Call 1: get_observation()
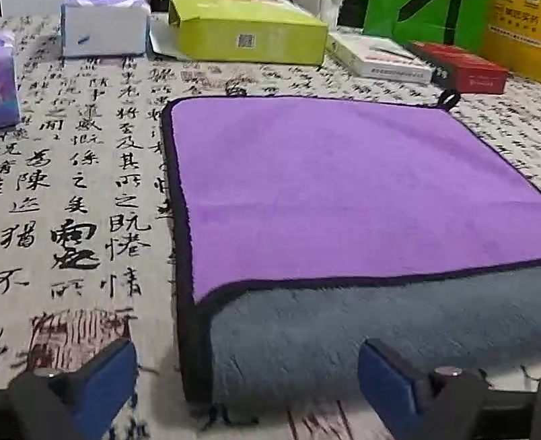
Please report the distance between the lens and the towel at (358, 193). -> 31.9 cm
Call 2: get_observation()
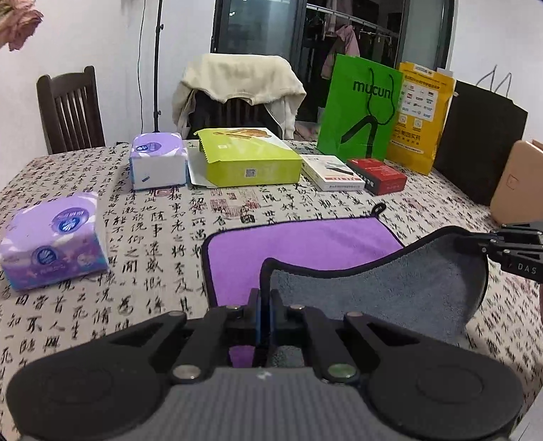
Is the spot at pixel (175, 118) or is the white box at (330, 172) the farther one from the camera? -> the spot at pixel (175, 118)
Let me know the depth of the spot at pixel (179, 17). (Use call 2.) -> 128.0 cm
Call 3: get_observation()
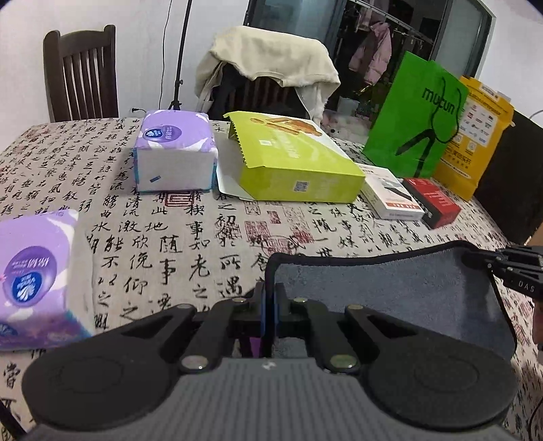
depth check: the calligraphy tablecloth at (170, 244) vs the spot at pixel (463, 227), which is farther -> the spot at pixel (463, 227)
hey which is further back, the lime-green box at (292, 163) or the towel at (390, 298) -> the lime-green box
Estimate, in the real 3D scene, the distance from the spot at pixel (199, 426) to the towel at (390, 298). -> 23.5 cm
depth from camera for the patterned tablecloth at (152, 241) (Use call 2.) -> 31.6 cm
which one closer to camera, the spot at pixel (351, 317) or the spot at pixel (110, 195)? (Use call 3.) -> the spot at pixel (351, 317)
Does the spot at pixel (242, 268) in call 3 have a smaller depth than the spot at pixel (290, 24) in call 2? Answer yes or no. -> yes
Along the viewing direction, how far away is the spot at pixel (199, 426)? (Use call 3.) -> 3.7 cm
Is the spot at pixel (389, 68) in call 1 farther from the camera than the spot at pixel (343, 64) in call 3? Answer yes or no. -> no
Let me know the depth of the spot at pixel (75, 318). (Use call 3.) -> 11.7 cm
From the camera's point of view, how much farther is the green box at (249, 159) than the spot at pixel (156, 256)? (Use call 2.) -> 14.7 cm
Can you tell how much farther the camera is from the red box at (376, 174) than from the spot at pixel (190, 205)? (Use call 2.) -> 12.1 cm
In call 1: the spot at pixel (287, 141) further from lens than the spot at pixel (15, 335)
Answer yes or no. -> yes
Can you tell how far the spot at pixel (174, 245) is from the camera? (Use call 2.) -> 31.5 cm
